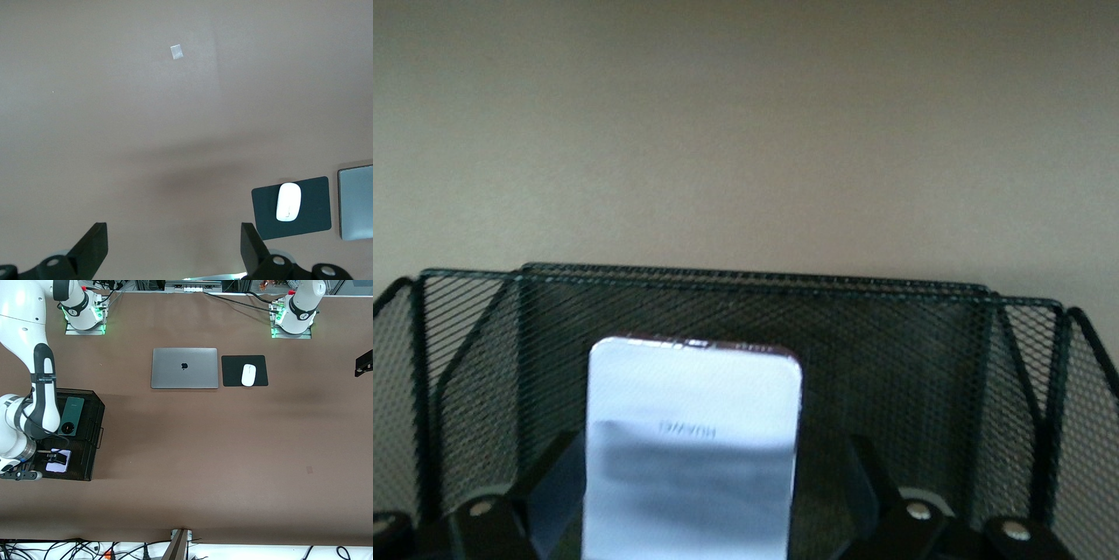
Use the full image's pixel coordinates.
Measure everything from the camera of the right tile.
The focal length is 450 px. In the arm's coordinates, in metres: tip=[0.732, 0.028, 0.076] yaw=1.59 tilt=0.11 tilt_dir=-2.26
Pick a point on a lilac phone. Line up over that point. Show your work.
Lilac phone: at (694, 456)
Where the gripper would land: (719, 445)
Error right in the image ~ -0.007 m
Error up in the image ~ -0.001 m
Image right, in the arm's axes = (cos(yaw), sin(yaw)) = (cos(1.59), sin(1.59)) = (-0.019, 1.000)
Image up, in the arm's axes = (-sin(yaw), cos(yaw)) = (-1.000, -0.019)
Move = error right * image right + error up * image up = -0.007 * (-0.019, 1.000) + (-0.001) * (-1.000, -0.019) = (0.001, -0.007) m
New position = tip + move = (0.732, 0.028) + (0.001, -0.007) = (0.733, 0.021) m
Length of the move = sqrt(0.001**2 + (-0.007)**2) = 0.007 m
Lined up before the move (within 0.02 m)? 0.007 < 0.02, so yes
